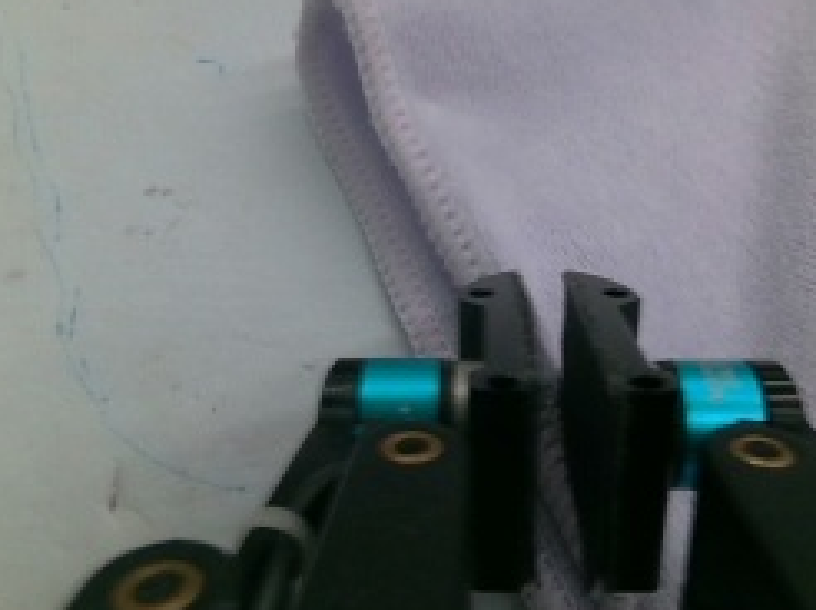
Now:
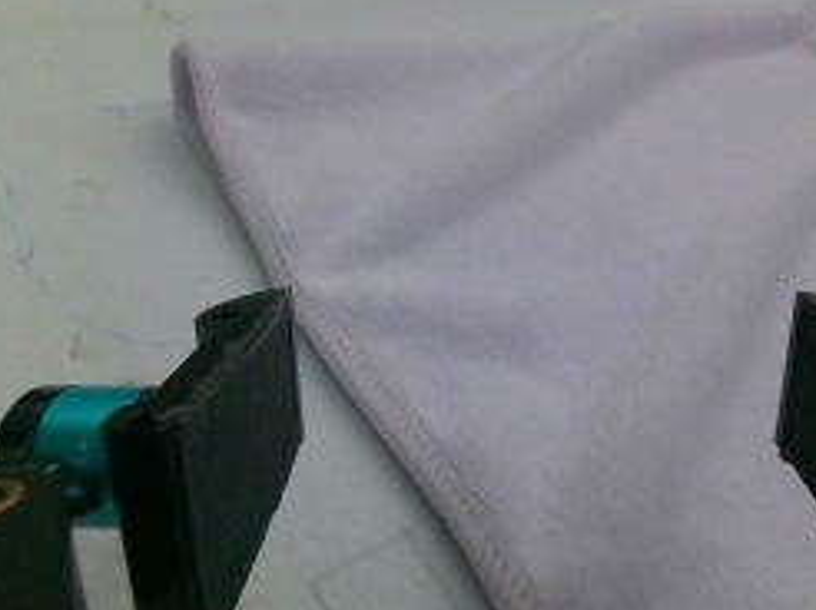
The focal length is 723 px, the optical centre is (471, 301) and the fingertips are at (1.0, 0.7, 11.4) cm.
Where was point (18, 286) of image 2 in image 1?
[50, 375]
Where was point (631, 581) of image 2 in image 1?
out of view
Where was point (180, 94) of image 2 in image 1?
[328, 61]
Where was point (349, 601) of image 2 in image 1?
out of view
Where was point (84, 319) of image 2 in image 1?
[133, 439]
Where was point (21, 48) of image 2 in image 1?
out of view
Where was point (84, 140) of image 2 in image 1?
[167, 115]
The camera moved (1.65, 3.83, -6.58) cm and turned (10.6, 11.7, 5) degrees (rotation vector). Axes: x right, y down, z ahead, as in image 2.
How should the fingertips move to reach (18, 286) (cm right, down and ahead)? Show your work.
In image 1: (50, 375)
Lens distortion: small
Corrected for the turn = (50, 375) rotated by (-10.6, -11.7, -5) degrees = (-189, 592)
Parallax in y = 592 - 286 = 306 px
Pixels from centre = 592 - 301 = 291 px
Depth = (focal length × move down - pixels from centre × move ahead) / parallax = (723 × 3.83 - 291 × (-6.58)) / 306 = (2769.09 - (-1914.78)) / 306 = 4683.87 / 306 = 15.3 cm
Right of the camera = (x - centre x) × depth / focal length = (18 - 471) × 15.3 / 723 = -9.6 cm
Down from the camera = (y - centre y) × depth / focal length = (286 - 301) × 15.3 / 723 = -0.3 cm
From the fingertips = (right, down, depth) - fingertips = (-9.6, -0.3, 15.3) - (1.0, 0.7, 11.4) = (-10.6, -1.0, 3.9) cm
Between the fingers? no
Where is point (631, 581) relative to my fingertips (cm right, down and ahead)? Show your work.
In image 1: out of view, so can't triangulate
Depth by eye ≈ 13.8 cm
Right of the camera = (x - centre x) × depth / focal length = (631 - 471) × 13.8 / 723 = 3.1 cm
Down from the camera = (y - centre y) × depth / focal length = (581 - 301) × 13.8 / 723 = 5.3 cm
From the fingertips = (right, down, depth) - fingertips = (3.1, 5.3, 13.8) - (1.0, 0.7, 11.4) = (2.1, 4.6, 2.4) cm
Between the fingers? no
